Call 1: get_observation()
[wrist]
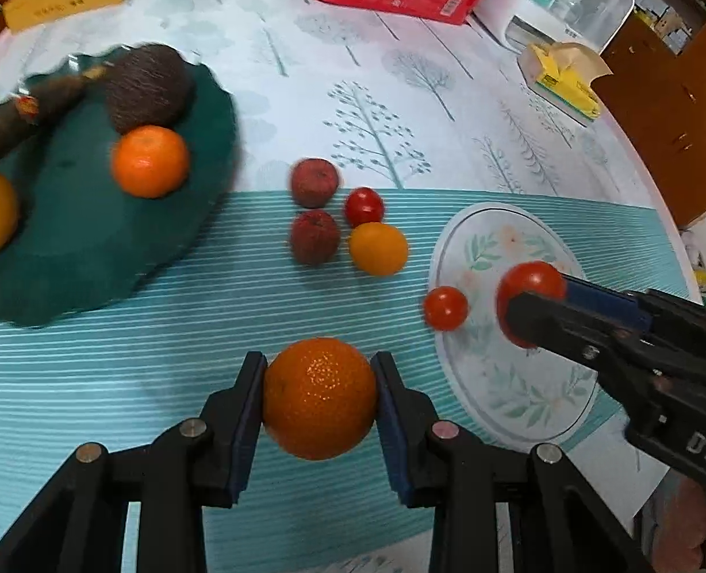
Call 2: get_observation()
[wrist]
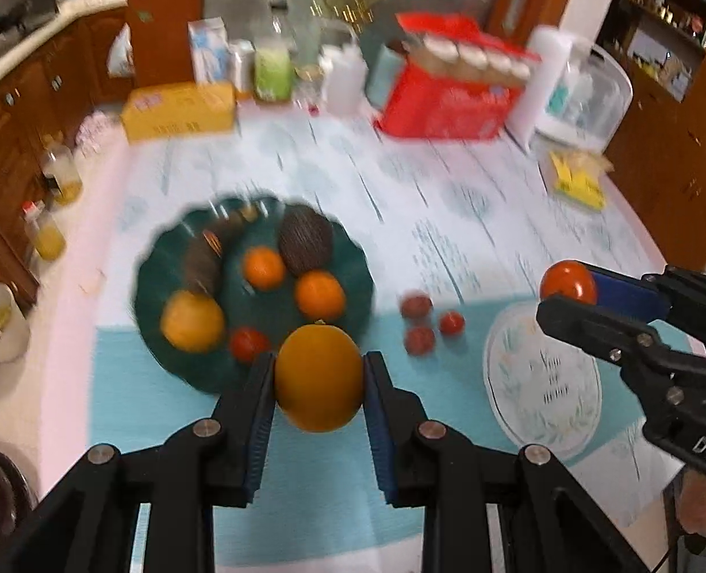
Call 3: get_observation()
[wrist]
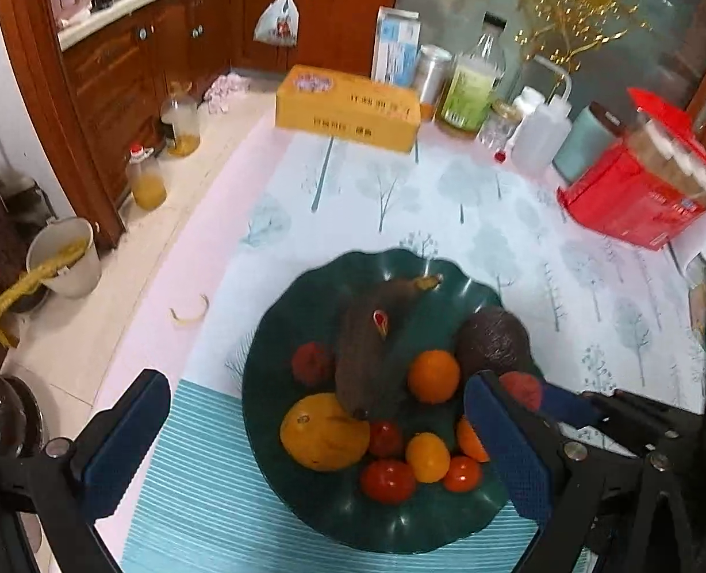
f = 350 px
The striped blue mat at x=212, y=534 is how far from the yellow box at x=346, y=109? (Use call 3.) 44.1 cm
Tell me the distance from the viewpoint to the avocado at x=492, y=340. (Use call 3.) 24.0 cm
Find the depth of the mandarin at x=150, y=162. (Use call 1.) 16.1 cm
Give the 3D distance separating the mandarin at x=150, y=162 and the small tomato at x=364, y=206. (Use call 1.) 12.8 cm
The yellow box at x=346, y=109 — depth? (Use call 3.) 38.7 cm
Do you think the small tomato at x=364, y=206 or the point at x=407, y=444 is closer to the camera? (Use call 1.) the point at x=407, y=444
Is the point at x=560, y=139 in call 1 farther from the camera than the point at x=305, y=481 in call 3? yes
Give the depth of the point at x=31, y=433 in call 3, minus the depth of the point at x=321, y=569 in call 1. 46.9 cm
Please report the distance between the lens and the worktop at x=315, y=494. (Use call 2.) 25.8 cm
